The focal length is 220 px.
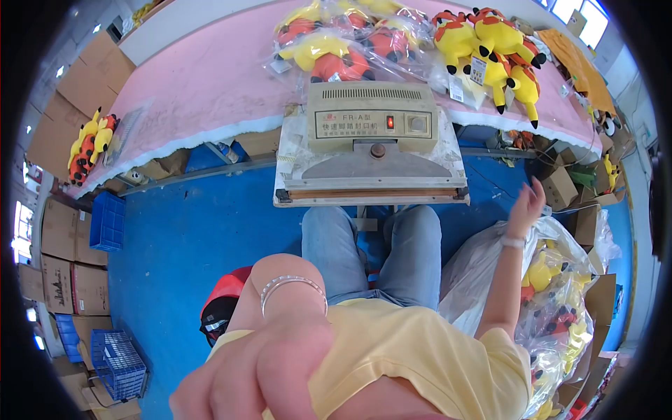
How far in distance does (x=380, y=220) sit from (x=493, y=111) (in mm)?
761

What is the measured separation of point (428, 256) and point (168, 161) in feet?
5.016

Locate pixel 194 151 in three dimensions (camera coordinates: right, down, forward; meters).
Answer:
(-1.034, -0.402, 1.265)

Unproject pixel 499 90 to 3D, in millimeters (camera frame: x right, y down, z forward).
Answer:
(558, -401, 499)

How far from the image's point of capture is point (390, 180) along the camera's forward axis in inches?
16.62

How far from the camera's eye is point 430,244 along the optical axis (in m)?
0.576

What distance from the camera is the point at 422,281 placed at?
53.1cm

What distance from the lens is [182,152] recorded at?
3.912ft

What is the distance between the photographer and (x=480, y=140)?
47.93 inches

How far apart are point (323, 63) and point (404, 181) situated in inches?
15.11

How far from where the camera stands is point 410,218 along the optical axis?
0.654 metres

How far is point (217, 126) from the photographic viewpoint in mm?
601

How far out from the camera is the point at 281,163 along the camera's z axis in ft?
1.722

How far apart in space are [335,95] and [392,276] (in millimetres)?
497

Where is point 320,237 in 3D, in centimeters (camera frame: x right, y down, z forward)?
(-5.0, 8.5, 60.4)

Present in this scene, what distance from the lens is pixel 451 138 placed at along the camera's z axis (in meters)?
0.514

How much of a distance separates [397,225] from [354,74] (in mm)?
484

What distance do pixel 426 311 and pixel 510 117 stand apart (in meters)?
0.704
